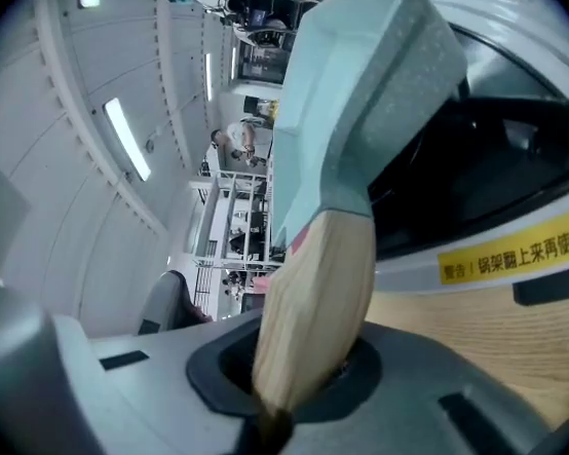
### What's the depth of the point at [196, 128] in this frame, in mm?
3751 millimetres

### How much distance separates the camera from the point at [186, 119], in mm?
3058 millimetres

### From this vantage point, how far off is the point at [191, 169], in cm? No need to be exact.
379 centimetres

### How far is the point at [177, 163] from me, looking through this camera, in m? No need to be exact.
3.18 metres

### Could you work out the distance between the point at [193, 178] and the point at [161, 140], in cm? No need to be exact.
127 centimetres

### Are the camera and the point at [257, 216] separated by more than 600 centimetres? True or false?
False

